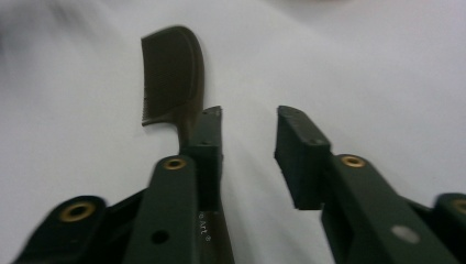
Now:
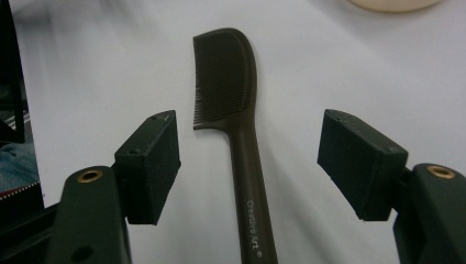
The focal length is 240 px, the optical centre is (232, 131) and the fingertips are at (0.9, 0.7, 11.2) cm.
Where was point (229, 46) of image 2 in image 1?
[176, 43]
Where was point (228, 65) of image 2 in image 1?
[175, 60]
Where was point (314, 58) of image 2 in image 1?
[260, 45]
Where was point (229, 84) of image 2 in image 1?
[176, 77]
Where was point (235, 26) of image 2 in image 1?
[183, 23]
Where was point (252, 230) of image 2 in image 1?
[200, 215]
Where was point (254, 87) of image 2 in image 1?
[201, 78]
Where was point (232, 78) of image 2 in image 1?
[179, 72]
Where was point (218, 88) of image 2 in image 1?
[165, 83]
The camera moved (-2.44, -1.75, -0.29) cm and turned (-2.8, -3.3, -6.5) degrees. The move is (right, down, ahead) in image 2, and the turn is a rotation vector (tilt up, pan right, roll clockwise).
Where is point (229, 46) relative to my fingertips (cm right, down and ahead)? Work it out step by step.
Match in image 1: (176, 43)
Lens distortion: small
Without the rotation = (176, 43) rotated by (2.8, 3.3, 6.5) degrees = (200, 25)
Disparity in x = 200 - 229 = -29 px
Pixels from centre = 200 - 232 = -32 px
Depth = (focal length × move right - pixels from centre × move ahead) / disparity = (240 × (-2.44) - (-32) × (-0.29)) / (-29) = (-585.6 - 9.28) / (-29) = -594.88 / (-29) = 20.5 cm
Right of the camera = (x - centre x) × depth / focal length = (229 - 232) × 20.5 / 240 = -0.3 cm
Down from the camera = (y - centre y) × depth / focal length = (46 - 131) × 20.5 / 240 = -7.3 cm
From the fingertips = (right, down, depth) - fingertips = (-0.3, -7.3, 20.5) - (0.9, 0.7, 11.2) = (-1.2, -8.0, 9.3) cm
Would closing now pinch that exact spot? no
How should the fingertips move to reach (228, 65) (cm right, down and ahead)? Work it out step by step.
Match in image 1: (175, 60)
Lens distortion: small
Without the rotation = (175, 60) rotated by (2.8, 3.3, 6.5) degrees = (198, 43)
Disparity in x = 198 - 228 = -30 px
Pixels from centre = 198 - 232 = -34 px
Depth = (focal length × move right - pixels from centre × move ahead) / disparity = (240 × (-2.44) - (-34) × (-0.29)) / (-30) = (-585.6 - 9.86) / (-30) = -595.46 / (-30) = 19.8 cm
Right of the camera = (x - centre x) × depth / focal length = (228 - 232) × 19.8 / 240 = -0.3 cm
Down from the camera = (y - centre y) × depth / focal length = (65 - 131) × 19.8 / 240 = -5.4 cm
From the fingertips = (right, down, depth) - fingertips = (-0.3, -5.4, 19.8) - (0.9, 0.7, 11.2) = (-1.2, -6.1, 8.6) cm
Would closing now pinch that exact spot? no
